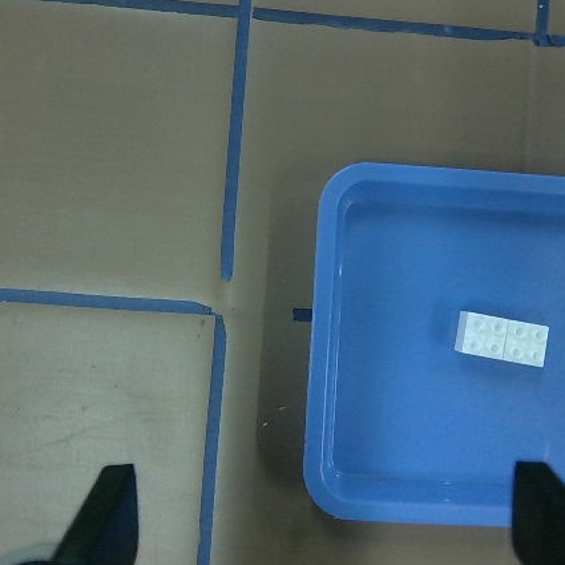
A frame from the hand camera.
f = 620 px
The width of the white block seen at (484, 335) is 3.1 centimeters.
